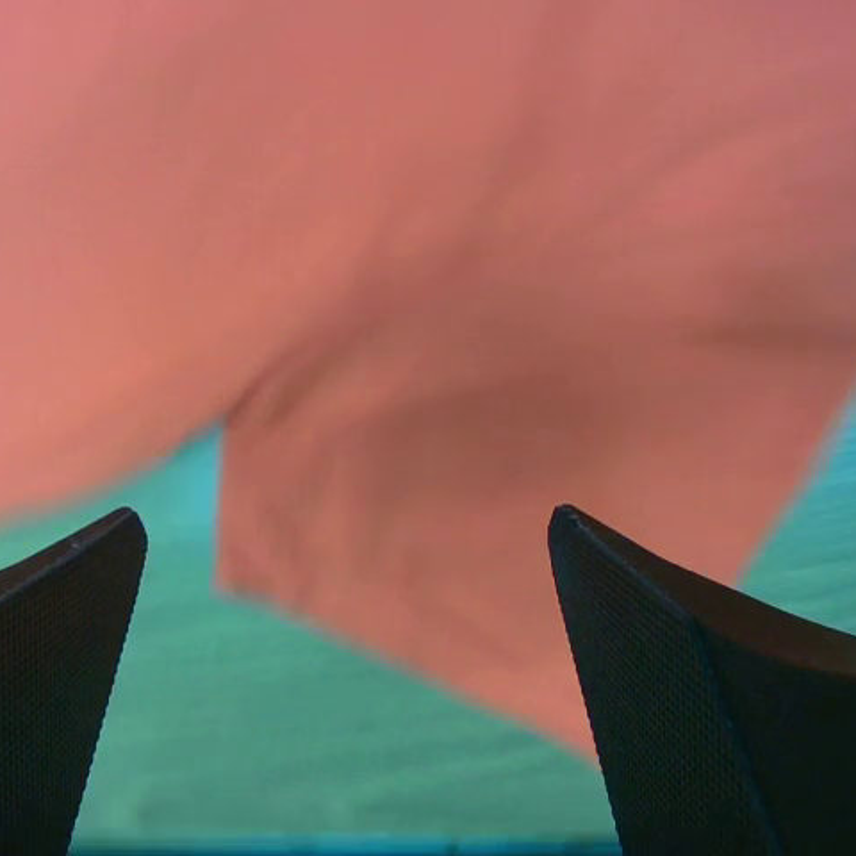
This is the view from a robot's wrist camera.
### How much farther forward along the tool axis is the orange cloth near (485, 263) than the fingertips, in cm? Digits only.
8.4

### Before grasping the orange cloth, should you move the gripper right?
yes

